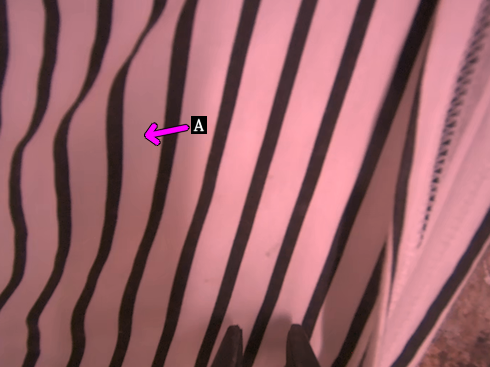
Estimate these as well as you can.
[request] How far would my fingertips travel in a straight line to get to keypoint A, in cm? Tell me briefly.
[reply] Estimated at 8.7 cm.
